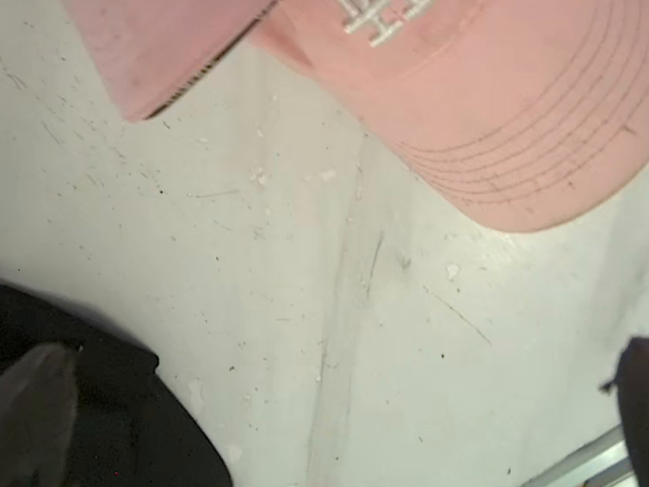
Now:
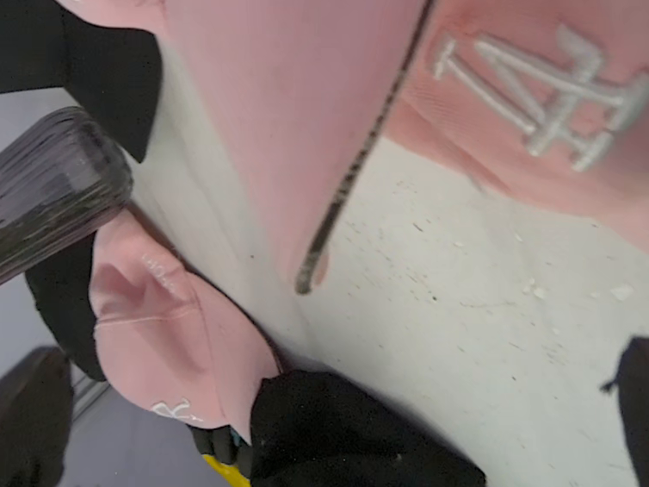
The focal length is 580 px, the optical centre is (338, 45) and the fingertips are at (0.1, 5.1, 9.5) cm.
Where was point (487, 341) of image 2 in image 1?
[202, 228]
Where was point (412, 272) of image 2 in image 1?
[145, 169]
